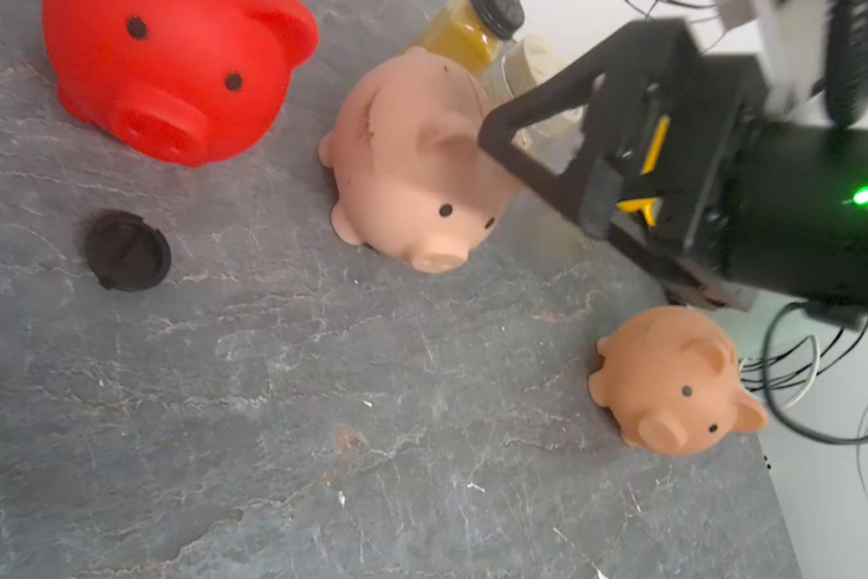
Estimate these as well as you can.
Operator: Can you estimate how wide the peach-tan piggy bank actually is? Answer in m.
Robot: 0.103
Operator: Report the depth value at the peach-tan piggy bank. Answer in m.
Robot: 0.421
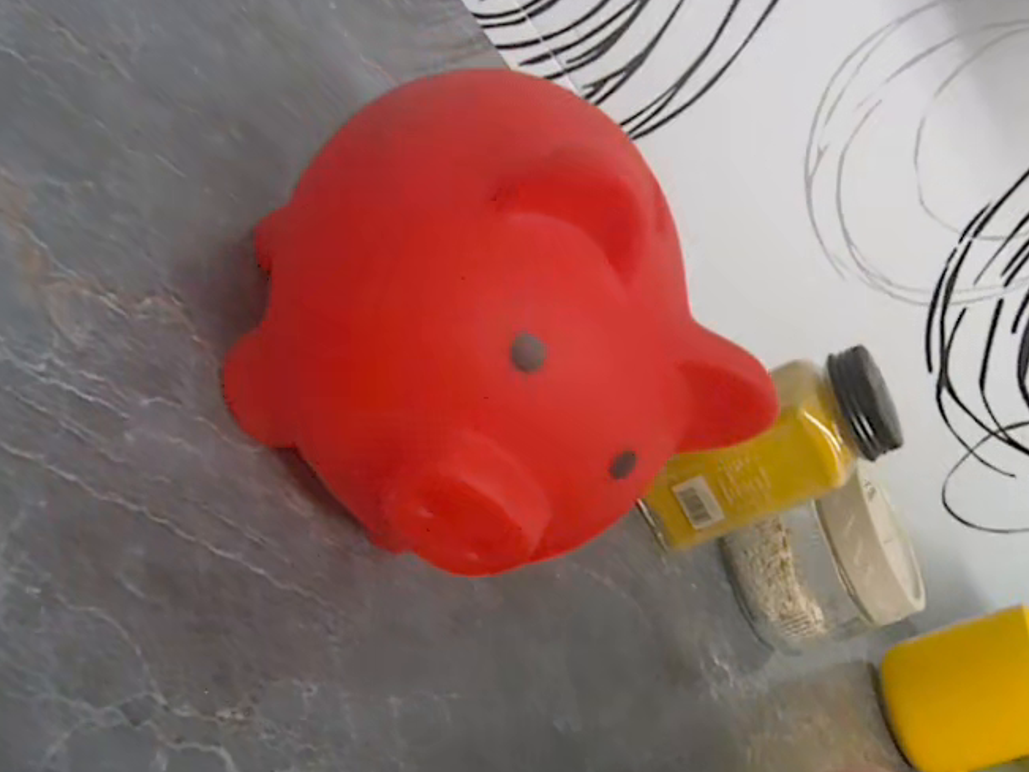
Operator: Can you estimate how wide the red pig actually is? Answer in m.
Robot: 0.100
Operator: Report the depth value at the red pig. Answer in m.
Robot: 0.212
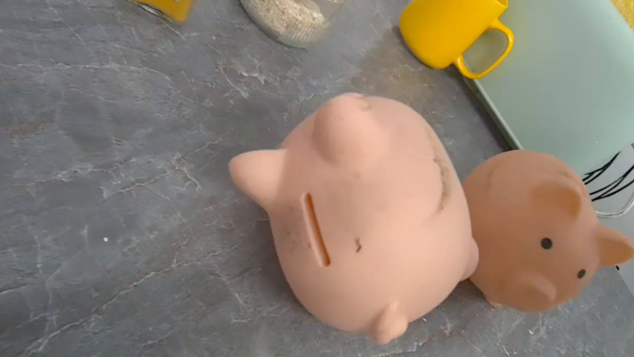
Operator: Report the depth value at the peach-tan piggy bank. Answer in m.
Robot: 0.295
